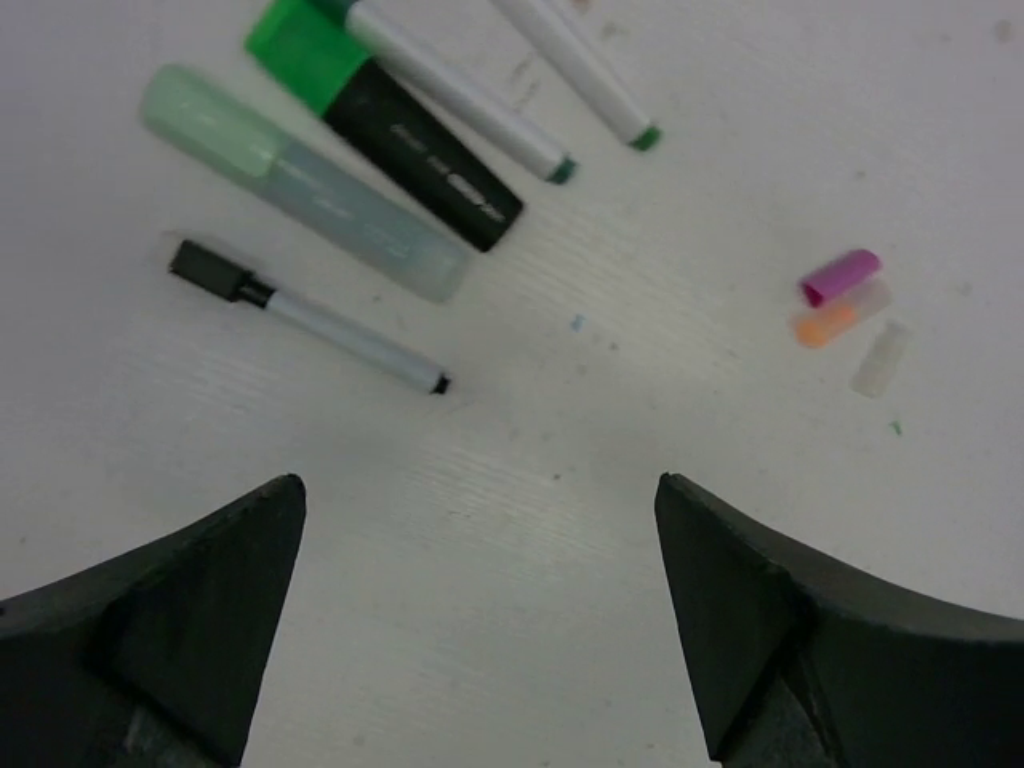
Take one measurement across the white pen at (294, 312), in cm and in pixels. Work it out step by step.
Actual size ≈ 10.5 cm
Edge pixels: (174, 252), (446, 388)
Size in the image = √((446 - 174)² + (388 - 252)²) = 304 px
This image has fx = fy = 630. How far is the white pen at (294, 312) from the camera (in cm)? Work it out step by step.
Distance from the camera = focal length · actual size / size in the image = 630 · 10.5 / 304 = 21.8 cm
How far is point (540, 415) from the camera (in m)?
0.254
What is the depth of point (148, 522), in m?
0.236
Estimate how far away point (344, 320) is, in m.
0.235
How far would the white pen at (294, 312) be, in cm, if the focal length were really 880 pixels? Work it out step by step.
Distance from the camera = focal length · actual size / size in the image = 880 · 10.5 / 304 = 30.4 cm
